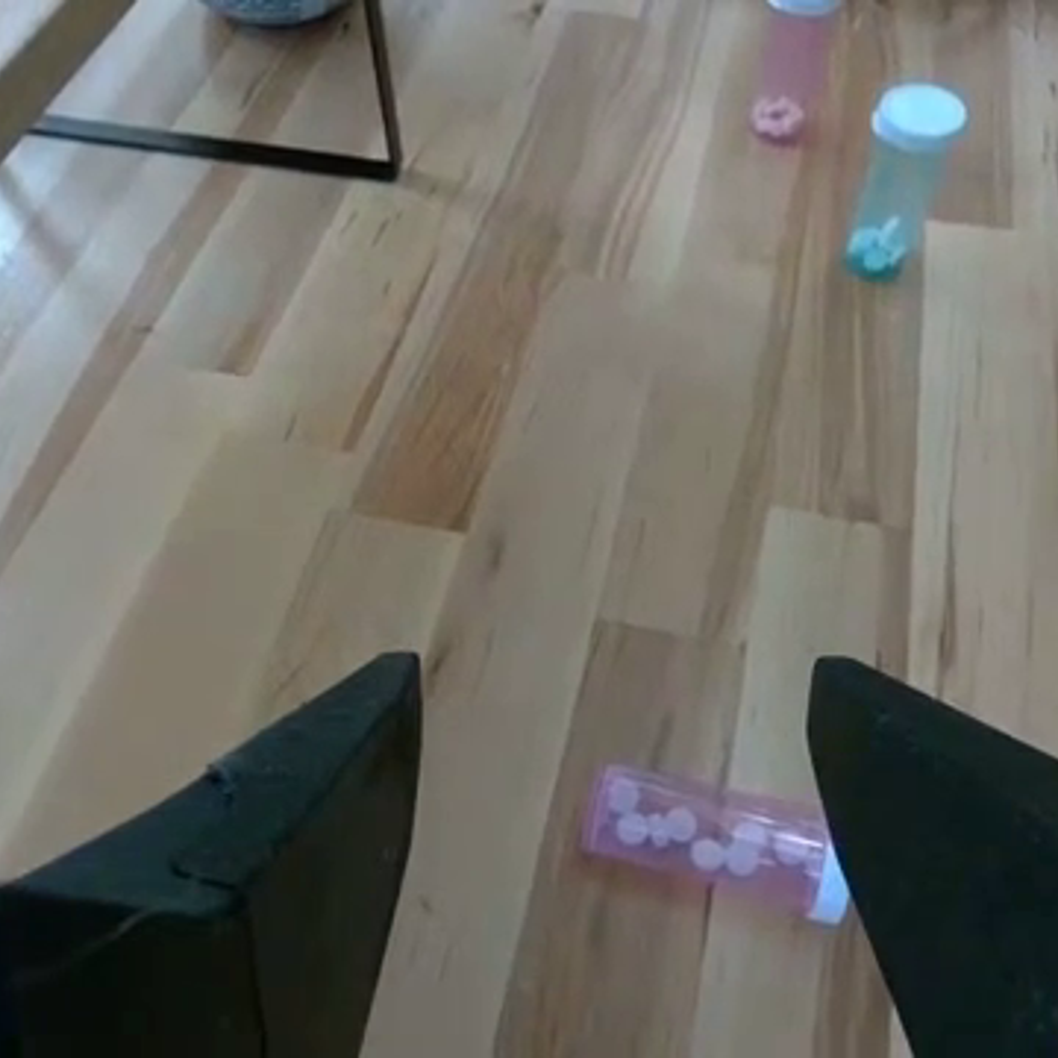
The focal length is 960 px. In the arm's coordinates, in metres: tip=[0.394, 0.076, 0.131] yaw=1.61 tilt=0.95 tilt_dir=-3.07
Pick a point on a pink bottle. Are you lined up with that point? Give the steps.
Pink bottle: at (712, 836)
Where the gripper would land if lowered vertically: (613, 953)
Error right in the image: about 0.026 m
Error up in the image: about 0.027 m
Image right, in the arm's axes = (cos(yaw), sin(yaw)) = (cos(1.61), sin(1.61)) = (-0.039, 0.999)
Image up, in the arm's axes = (-sin(yaw), cos(yaw)) = (-0.999, -0.039)
Move = error right * image right + error up * image up = 0.026 * (-0.039, 0.999) + 0.027 * (-0.999, -0.039) = (-0.028, 0.025) m
Goal = tip + move = (0.394, 0.076) + (-0.028, 0.025) = (0.366, 0.101) m
Distance to move = sqrt((-0.028)^2 + 0.025^2) = 0.038 m
Lined up (within 0.02 m)? 0.038 >= 0.02, so no
